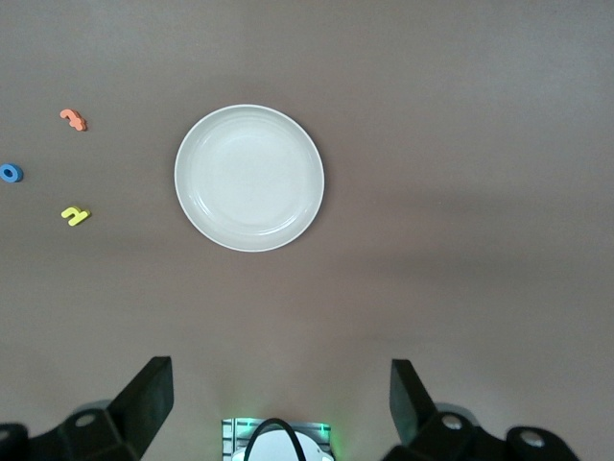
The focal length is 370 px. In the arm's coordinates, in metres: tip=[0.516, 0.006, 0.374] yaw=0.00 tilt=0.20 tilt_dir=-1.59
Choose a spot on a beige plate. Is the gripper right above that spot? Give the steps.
Beige plate: at (249, 178)
Spot straight below the gripper: (299, 191)
Offset right in the picture ≈ -0.069 m
Offset up in the picture ≈ 0.019 m
Picture right, in the arm's axes = (cos(yaw), sin(yaw)) = (cos(0.00), sin(0.00)) = (1.000, 0.000)
Picture up, in the arm's axes = (-sin(yaw), cos(yaw)) = (0.000, 1.000)
Move = offset right × picture right + offset up × picture up = -0.069 × (1.000, 0.000) + 0.019 × (0.000, 1.000) = (-0.069, 0.019) m
New position = tip + move = (0.516, 0.006) + (-0.069, 0.019) = (0.447, 0.025) m
Length of the move = √((-0.069)² + 0.019²) = 0.072 m
Lined up (within 0.02 m)? 0.072 ≥ 0.02, so no
